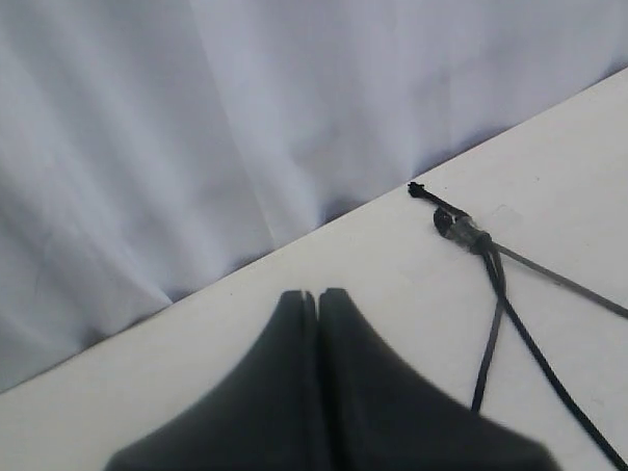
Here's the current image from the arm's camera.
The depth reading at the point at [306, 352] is 8.9 cm.
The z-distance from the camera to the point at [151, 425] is 48.3 cm.
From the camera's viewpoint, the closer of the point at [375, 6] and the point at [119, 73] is the point at [119, 73].
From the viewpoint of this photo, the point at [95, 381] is 53.2 cm away.
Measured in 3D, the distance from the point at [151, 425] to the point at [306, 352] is 44.8 cm.
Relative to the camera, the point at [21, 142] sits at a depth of 38.9 cm.
